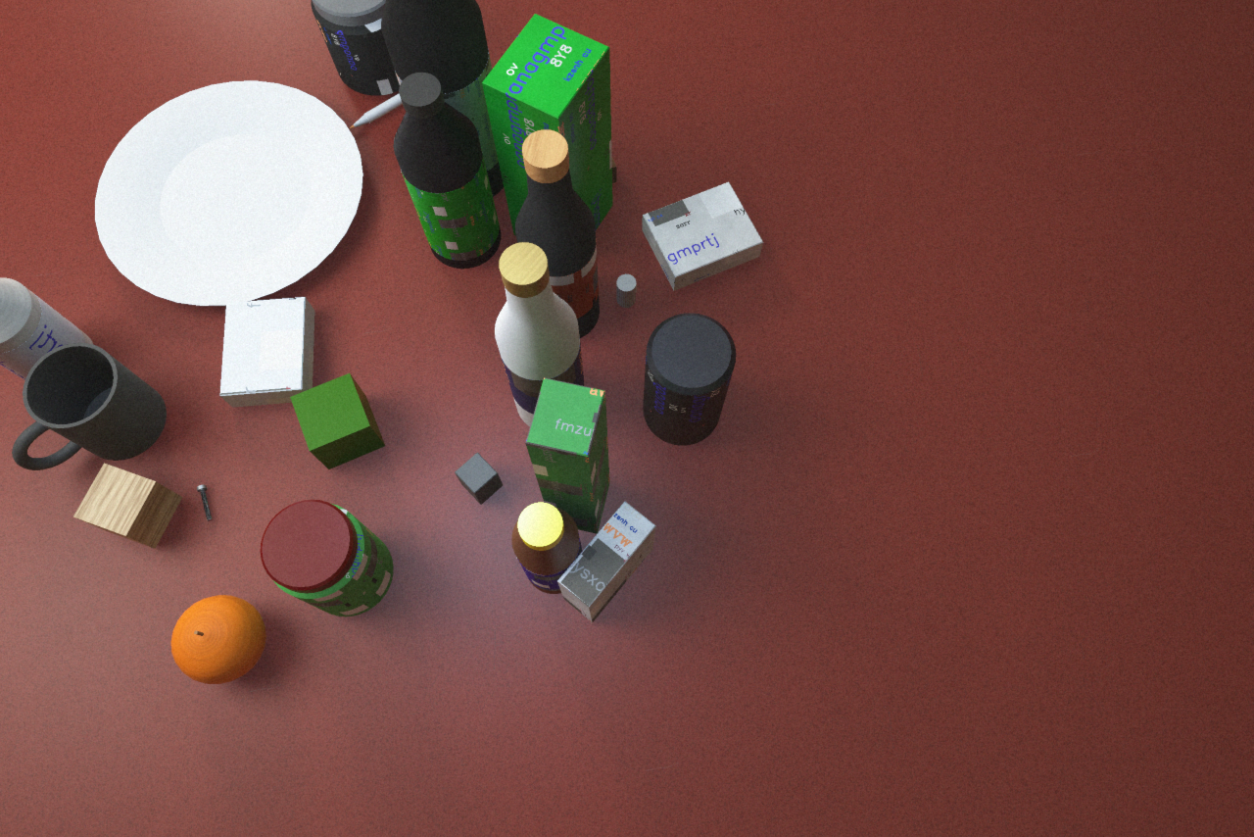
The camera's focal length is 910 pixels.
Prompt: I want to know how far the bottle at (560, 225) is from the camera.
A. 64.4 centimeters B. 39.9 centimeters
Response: A

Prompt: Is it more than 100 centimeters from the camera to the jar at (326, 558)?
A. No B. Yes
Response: A

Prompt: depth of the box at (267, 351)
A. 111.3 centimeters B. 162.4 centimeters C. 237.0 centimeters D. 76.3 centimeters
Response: D

